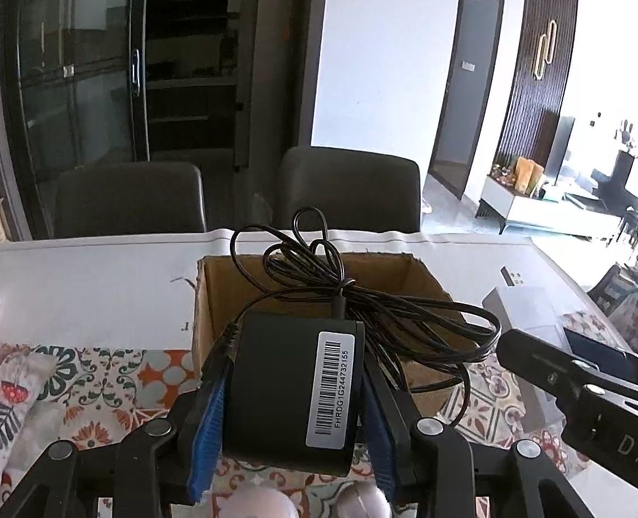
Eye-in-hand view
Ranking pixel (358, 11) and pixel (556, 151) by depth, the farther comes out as pixel (556, 151).
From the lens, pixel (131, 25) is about 102.4 centimetres away.
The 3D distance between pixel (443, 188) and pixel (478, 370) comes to 317.9 centimetres.
